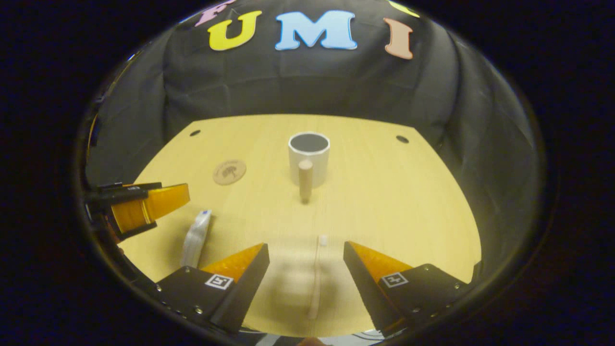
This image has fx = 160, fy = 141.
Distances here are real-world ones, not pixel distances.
- pixel (286, 258) to pixel (319, 235) straight line: 0.069 m
- pixel (389, 175) to pixel (379, 207) straight line: 0.116 m
- pixel (225, 288) to pixel (380, 187) straight line: 0.336 m
- distance from camera to pixel (379, 207): 0.281 m
- farther of pixel (225, 288) and pixel (380, 187): Pixel (380, 187)
- depth difference (pixel (292, 107) farther than pixel (389, 175)): 0.359 m
- pixel (319, 235) depth value: 0.250 m
- pixel (286, 258) distance from lens: 0.226 m
